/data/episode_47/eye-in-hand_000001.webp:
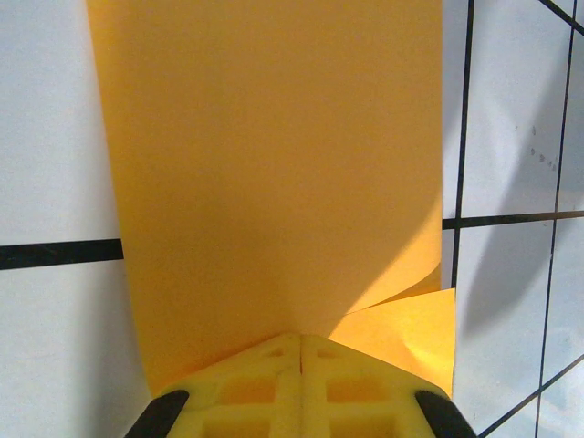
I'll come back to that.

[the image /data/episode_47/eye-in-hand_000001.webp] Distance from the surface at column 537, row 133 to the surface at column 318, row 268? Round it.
Best guess: 6 in.
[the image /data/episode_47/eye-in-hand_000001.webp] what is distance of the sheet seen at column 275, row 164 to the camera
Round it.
Its depth is about 3 in.
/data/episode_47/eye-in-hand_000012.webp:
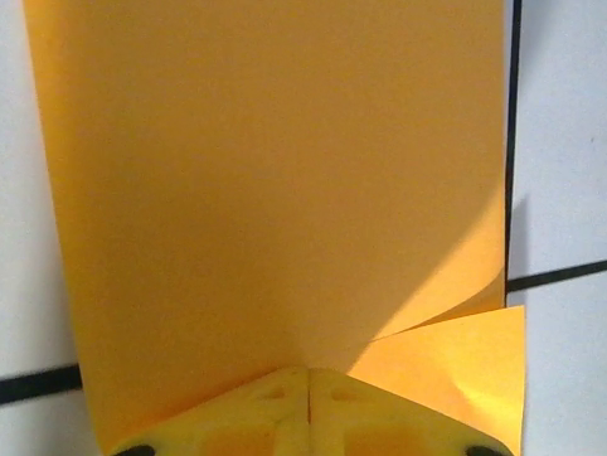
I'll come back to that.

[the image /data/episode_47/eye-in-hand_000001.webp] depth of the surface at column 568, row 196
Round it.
Somewhere near 8 in.
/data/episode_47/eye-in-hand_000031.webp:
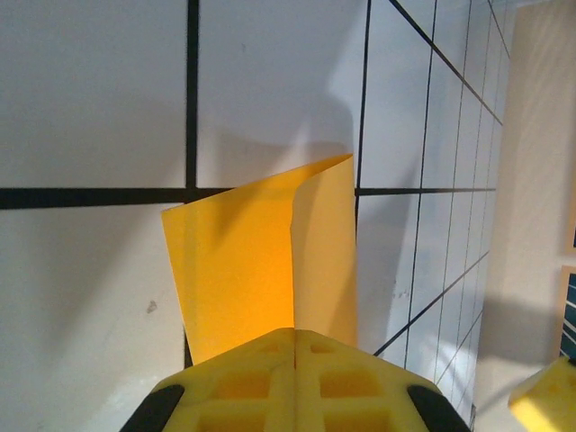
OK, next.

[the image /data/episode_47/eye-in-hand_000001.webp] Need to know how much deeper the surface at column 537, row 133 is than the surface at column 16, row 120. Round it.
5 in behind.
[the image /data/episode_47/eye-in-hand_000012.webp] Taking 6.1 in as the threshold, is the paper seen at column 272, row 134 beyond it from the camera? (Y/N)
N
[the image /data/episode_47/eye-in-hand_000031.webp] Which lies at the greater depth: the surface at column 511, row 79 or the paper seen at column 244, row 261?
The surface at column 511, row 79 is the farther one.
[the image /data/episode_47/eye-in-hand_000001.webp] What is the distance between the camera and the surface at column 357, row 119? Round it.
Around 4 in.
